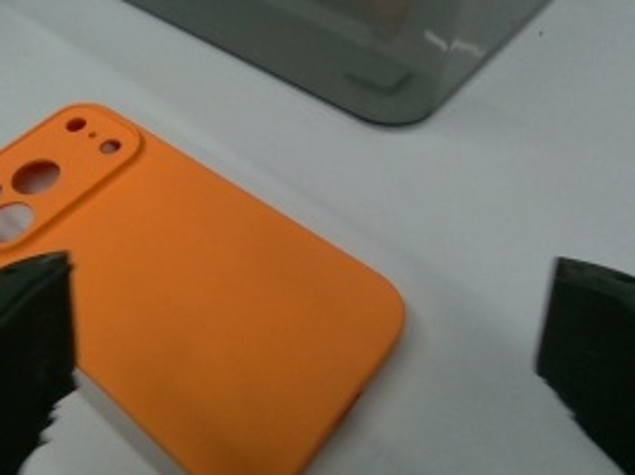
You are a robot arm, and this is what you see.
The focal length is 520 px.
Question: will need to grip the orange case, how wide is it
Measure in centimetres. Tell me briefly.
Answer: A gripper closing on the orange case needs an opening of about 7.2 centimetres.

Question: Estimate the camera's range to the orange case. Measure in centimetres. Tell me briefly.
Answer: The camera is separated from the orange case by 14.4 centimetres.

